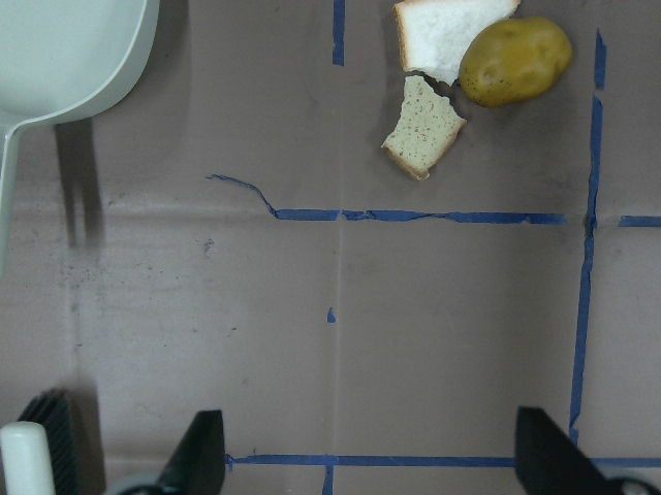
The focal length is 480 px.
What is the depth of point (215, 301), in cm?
45.1
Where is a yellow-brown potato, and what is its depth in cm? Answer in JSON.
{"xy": [517, 57], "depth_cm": 38.0}
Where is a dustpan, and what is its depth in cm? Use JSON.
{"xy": [74, 56], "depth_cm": 42.6}
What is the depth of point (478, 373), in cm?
46.1
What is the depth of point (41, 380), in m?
0.46
